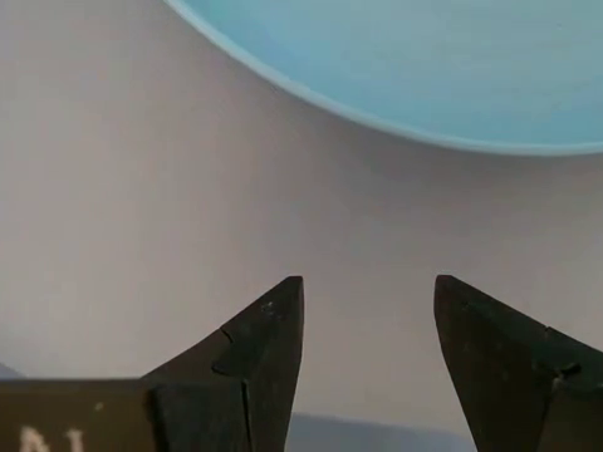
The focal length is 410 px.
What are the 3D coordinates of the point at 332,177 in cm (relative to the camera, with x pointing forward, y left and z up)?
(13.2, -1.0, 1.6)

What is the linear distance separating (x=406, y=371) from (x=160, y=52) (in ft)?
0.44

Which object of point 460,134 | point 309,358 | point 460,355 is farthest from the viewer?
point 309,358

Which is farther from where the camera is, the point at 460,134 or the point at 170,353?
the point at 170,353

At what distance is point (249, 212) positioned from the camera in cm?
13.6

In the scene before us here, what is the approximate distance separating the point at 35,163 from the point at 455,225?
0.14m

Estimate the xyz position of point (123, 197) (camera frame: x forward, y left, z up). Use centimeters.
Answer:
(13.8, 5.8, 0.9)

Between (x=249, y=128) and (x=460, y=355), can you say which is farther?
(x=249, y=128)

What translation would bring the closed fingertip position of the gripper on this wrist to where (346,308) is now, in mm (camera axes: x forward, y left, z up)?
(30, 3, -8)

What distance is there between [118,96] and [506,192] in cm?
12.8

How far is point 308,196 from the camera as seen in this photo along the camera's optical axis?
13.3cm

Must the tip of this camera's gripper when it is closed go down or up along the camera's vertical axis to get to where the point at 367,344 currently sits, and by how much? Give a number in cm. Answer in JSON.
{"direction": "down", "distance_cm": 2.1}

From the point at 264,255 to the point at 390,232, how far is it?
0.04 m

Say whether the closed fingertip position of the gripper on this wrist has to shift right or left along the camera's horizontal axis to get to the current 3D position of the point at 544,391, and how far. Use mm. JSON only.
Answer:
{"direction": "right", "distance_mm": 17}

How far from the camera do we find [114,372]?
0.486ft

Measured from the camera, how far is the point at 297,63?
4.81 inches

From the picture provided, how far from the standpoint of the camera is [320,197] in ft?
0.44

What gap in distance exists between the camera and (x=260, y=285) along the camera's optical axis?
0.14 metres

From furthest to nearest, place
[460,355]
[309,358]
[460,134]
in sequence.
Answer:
1. [309,358]
2. [460,134]
3. [460,355]

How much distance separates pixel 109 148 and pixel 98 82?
0.068ft

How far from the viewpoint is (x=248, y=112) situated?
13.1 cm

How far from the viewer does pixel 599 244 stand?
5.00 inches

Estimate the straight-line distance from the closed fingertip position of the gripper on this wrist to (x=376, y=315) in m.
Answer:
0.03

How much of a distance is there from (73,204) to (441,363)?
0.14 metres

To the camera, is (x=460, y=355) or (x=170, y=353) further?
(x=170, y=353)

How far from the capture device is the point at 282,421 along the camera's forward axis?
8.2 centimetres

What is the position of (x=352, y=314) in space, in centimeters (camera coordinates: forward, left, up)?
(13.8, -1.8, -3.0)
